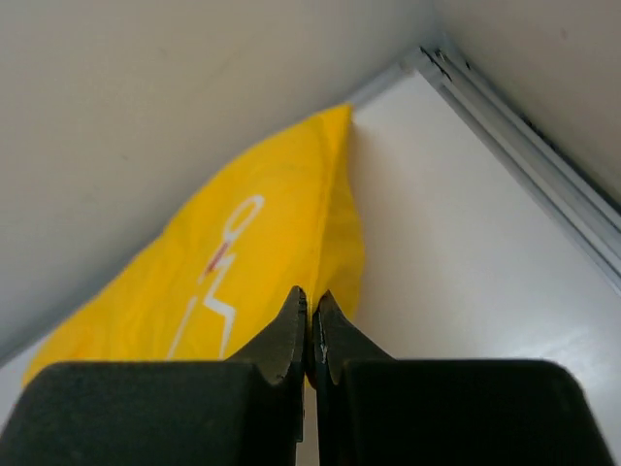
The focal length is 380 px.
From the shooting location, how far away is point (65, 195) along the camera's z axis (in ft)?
1.917

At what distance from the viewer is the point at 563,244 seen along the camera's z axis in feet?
1.251

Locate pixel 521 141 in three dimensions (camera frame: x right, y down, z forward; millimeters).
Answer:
(249, -115, 447)

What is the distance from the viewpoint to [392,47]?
56.5cm

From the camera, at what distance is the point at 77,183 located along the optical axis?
1.886 ft

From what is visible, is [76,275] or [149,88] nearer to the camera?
[149,88]

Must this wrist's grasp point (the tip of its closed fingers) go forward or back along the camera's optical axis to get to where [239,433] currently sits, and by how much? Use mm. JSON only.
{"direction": "back", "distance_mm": 117}

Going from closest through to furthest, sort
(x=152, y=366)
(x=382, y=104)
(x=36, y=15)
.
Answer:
(x=152, y=366) < (x=36, y=15) < (x=382, y=104)

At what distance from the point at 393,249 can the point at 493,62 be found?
0.259 meters

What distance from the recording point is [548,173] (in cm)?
41.9

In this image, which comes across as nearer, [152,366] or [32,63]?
[152,366]

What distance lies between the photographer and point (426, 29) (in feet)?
1.823

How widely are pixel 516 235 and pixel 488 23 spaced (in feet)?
0.765

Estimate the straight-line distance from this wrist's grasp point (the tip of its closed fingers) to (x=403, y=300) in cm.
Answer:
30.9

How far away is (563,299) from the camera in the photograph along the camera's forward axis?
361 mm

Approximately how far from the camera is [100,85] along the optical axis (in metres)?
0.477

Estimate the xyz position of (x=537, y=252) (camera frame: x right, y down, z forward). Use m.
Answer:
(0.232, 0.016, 0.389)

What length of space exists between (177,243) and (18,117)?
0.820 ft

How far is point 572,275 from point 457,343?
0.130 m

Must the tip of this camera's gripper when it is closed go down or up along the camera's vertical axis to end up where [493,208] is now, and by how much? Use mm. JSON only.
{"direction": "up", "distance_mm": 56}

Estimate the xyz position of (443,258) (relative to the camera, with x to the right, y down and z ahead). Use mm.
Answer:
(150, 24, 431)

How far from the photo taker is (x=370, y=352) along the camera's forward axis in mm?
82

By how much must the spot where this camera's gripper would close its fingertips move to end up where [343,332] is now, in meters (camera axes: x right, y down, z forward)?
(0.010, 0.000, -0.054)

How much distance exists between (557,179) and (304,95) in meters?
0.367

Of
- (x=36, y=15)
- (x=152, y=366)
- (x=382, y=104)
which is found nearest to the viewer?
(x=152, y=366)

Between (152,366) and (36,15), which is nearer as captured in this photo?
(152,366)

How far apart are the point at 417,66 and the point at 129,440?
0.625m
